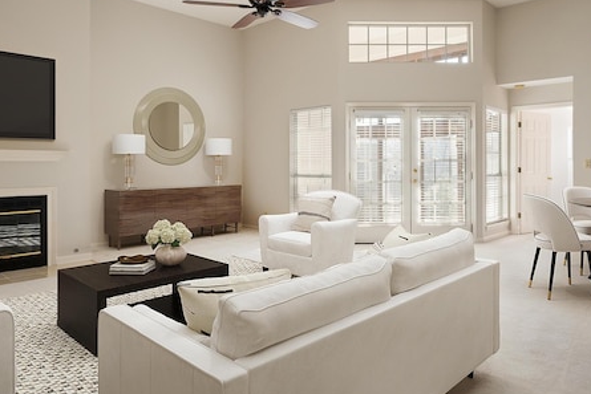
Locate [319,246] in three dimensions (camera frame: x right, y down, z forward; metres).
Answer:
(0.23, 0.45, 4.31)

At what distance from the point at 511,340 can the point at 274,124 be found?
5094 millimetres

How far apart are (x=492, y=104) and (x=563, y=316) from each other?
3918 mm

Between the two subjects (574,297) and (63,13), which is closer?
(574,297)

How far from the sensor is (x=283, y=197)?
7325mm

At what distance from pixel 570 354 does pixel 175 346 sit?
2550 millimetres

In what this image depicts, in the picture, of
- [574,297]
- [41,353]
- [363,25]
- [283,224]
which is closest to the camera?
[41,353]

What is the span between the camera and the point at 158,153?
6.84m

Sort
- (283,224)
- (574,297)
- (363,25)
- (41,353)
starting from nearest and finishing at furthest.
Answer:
(41,353), (574,297), (283,224), (363,25)

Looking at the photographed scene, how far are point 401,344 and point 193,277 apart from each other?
6.32 ft

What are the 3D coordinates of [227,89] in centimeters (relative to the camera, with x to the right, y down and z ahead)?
(-113, -182, 766)

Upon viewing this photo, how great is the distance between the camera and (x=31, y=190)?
5.14 metres

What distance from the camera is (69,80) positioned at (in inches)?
211

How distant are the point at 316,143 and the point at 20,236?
388 centimetres

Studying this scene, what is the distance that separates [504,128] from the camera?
7.01 m

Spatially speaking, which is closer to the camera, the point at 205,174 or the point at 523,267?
the point at 523,267

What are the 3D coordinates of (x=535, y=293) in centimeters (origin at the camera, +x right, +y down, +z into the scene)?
(216, 87, 414)

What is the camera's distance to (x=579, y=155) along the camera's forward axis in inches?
240

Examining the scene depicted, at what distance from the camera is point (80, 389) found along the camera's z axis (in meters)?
2.53

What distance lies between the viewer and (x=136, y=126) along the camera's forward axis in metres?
6.62

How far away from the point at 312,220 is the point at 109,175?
126 inches

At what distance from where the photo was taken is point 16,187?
5.04 meters
